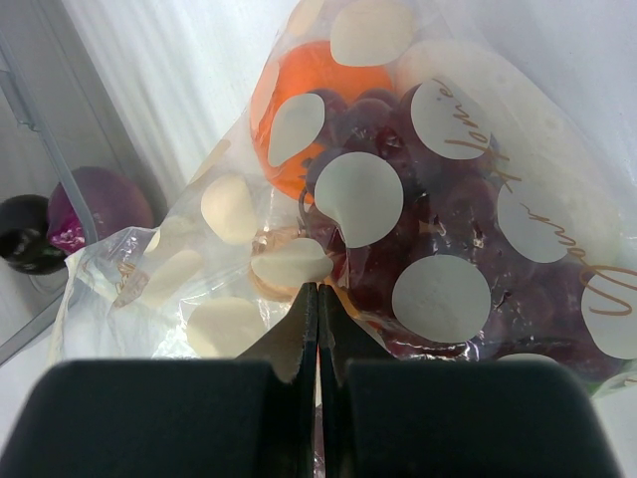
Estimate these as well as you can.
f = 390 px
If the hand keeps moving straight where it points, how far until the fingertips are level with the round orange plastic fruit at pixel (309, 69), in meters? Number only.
0.056
